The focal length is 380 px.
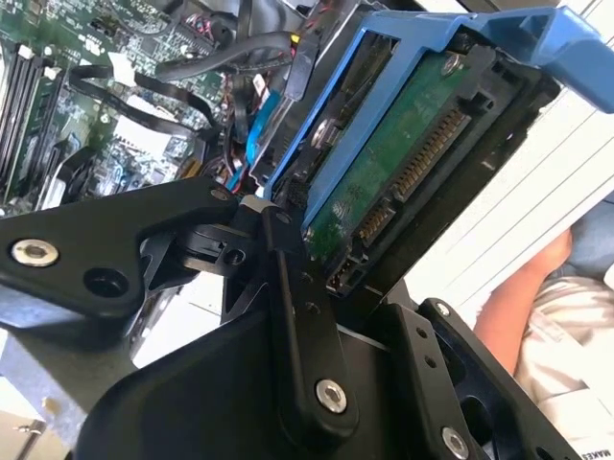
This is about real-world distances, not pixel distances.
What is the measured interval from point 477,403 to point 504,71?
81mm

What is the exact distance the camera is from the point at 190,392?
2.37 inches

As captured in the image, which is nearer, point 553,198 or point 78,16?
point 78,16

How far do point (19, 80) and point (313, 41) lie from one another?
29.0 centimetres

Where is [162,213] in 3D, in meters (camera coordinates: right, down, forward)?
(-0.035, -0.004, 0.091)

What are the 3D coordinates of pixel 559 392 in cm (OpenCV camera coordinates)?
(38.7, 25.0, 57.4)

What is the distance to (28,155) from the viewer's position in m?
0.337

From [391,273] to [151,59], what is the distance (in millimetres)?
303

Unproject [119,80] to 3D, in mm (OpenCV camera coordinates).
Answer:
(-112, -90, 226)

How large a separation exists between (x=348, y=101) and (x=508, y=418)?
0.114 metres

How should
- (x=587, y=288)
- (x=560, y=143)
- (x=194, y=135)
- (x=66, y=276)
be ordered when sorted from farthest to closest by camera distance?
1. (x=587, y=288)
2. (x=560, y=143)
3. (x=194, y=135)
4. (x=66, y=276)

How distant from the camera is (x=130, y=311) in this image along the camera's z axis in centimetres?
6.4

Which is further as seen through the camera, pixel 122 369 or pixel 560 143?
pixel 560 143

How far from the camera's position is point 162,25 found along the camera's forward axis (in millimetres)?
301

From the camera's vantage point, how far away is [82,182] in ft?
1.177

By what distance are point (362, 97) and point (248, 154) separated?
0.475 ft

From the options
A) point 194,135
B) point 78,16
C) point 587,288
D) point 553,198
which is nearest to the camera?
point 194,135

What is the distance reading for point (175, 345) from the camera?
0.952ft

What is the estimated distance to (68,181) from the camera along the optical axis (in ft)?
0.995

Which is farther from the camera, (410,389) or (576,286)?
(576,286)

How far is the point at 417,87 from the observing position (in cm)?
10.3

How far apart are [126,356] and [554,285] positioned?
0.785 metres

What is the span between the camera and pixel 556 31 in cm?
7.1
